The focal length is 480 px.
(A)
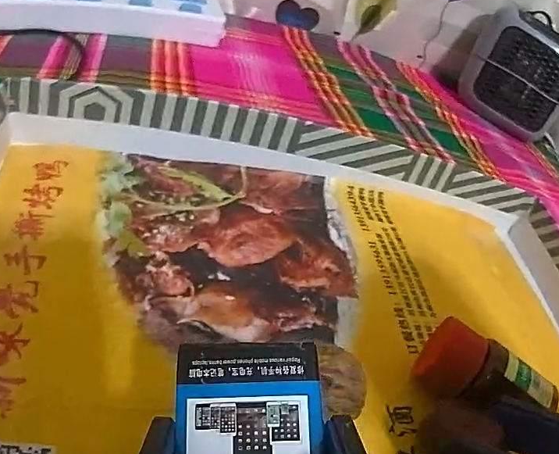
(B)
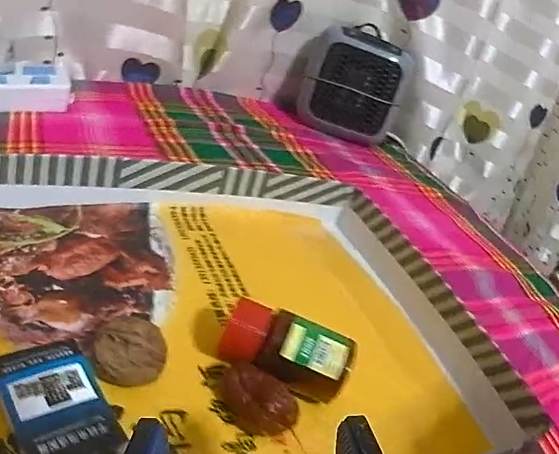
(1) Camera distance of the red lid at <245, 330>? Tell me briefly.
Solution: About 19.4 centimeters.
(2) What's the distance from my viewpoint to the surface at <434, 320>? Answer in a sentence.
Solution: The camera is 28.2 centimeters from the surface at <434, 320>.
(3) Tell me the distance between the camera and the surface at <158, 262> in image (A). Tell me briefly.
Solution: About 18.1 centimeters.
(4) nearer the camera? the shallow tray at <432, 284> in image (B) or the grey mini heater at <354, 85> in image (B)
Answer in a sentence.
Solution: The shallow tray is nearer the lens.
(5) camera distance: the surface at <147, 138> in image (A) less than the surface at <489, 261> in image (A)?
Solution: Yes.
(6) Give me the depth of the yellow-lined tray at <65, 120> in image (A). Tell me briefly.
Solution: Somewhere near 21.2 centimeters.
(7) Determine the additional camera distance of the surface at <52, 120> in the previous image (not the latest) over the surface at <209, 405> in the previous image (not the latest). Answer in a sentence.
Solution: Depth difference is 10.4 centimeters.
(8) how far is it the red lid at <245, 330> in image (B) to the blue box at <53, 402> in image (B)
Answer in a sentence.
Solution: I'd say 8.3 centimeters.
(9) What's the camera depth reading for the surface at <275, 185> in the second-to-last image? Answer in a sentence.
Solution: That's 24.5 centimeters.
